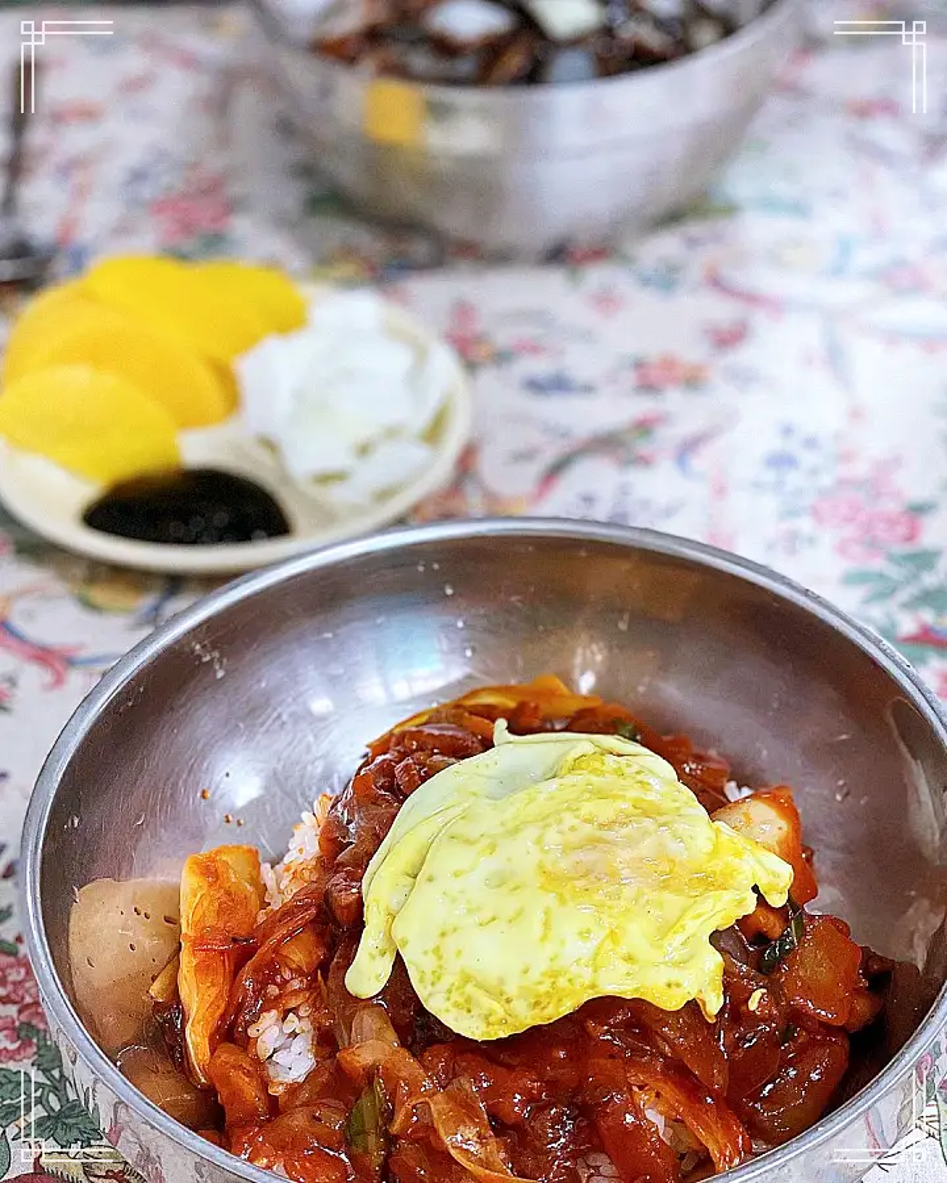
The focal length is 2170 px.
Prompt: How far is the yellow pickled radish near (178, 304) away from the fried egg near (555, 886) (millimeters)?
Response: about 310 millimeters

Prompt: camera to the yellow pickled radish near (178, 304) distance pls
(in millimeters)
Response: about 693 millimeters

Prompt: what length is the black bean sauce near (188, 510)
(in millimeters)
Response: about 59 millimeters

Prompt: From end to end, how long is the fried egg (millimeters)?
Response: about 87 millimeters

Prompt: How far does the black bean sauce near (188, 510) lie from the point of view of this shot (millimeters)?
Response: about 657 millimeters

